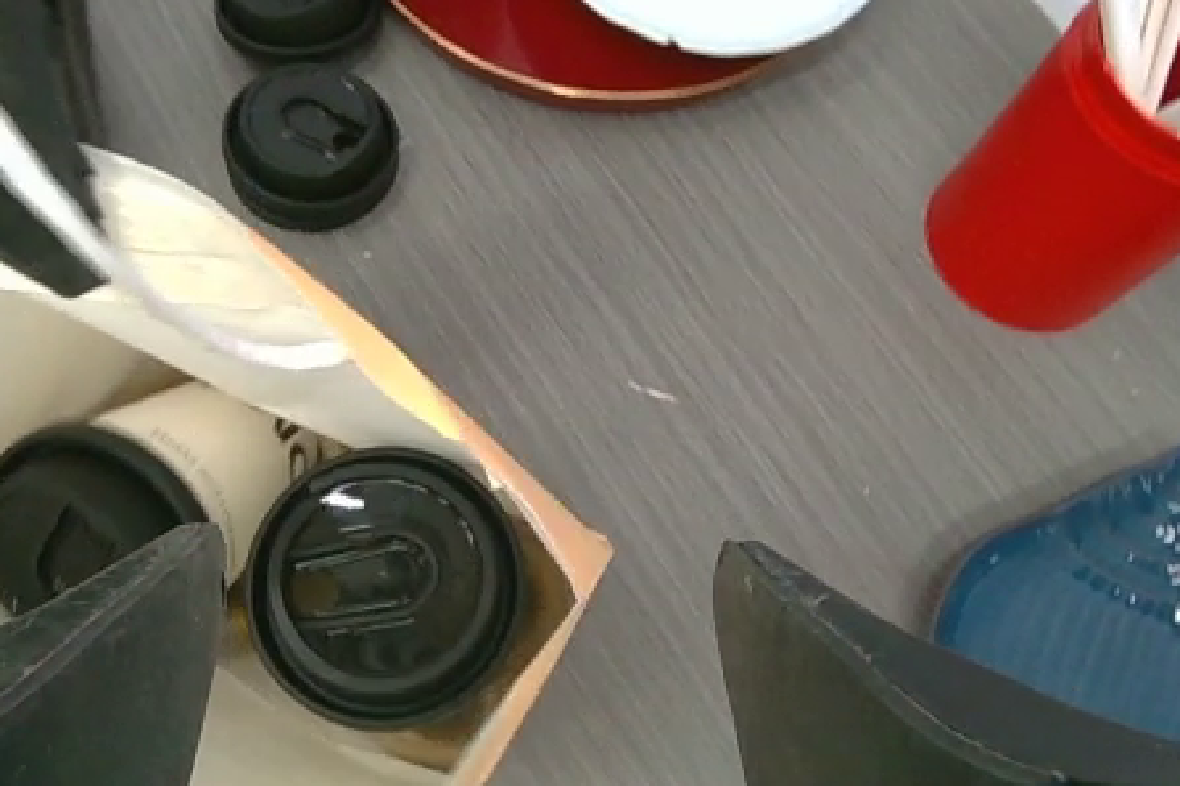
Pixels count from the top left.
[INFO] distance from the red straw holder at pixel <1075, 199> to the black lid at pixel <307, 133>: 35.3 cm
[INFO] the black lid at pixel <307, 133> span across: 8.6 cm
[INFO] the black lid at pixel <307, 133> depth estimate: 51.5 cm
